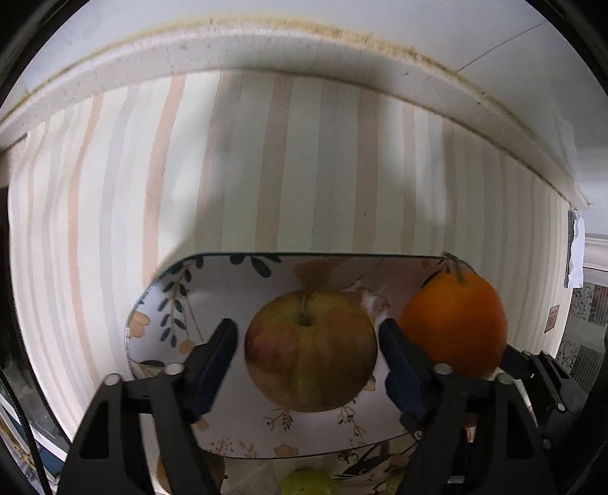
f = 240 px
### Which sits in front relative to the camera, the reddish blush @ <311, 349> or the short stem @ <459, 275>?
reddish blush

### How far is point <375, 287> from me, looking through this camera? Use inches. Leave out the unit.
5.6

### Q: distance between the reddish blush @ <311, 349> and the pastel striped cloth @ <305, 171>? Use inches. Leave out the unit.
4.1

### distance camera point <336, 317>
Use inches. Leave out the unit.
3.9

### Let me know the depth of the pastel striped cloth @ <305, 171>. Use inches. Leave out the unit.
5.6

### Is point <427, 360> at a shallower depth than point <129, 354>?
yes

